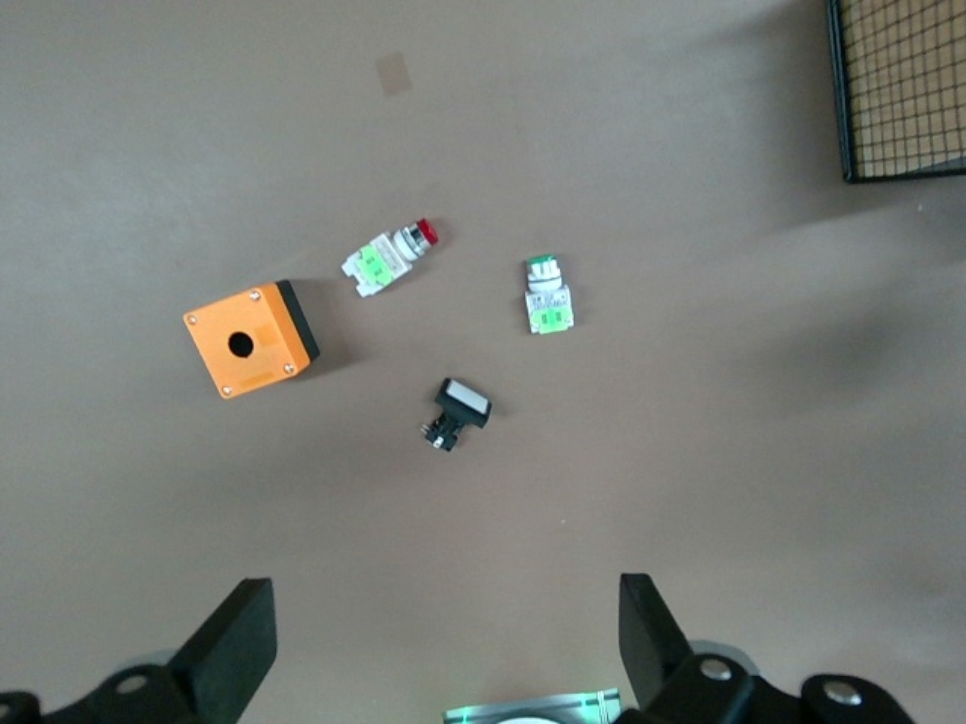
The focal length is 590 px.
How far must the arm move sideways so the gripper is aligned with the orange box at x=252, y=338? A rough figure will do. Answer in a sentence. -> The lateral move that lines the hand up with the orange box at x=252, y=338 is 18 cm left.
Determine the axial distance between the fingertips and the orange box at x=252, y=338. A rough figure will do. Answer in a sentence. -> The along-axis distance from the fingertips to the orange box at x=252, y=338 works out to 32 cm.
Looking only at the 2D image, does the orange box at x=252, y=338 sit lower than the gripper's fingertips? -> No.
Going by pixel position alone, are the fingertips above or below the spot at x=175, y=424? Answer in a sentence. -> The fingertips appear below the spot at x=175, y=424 in the camera image.
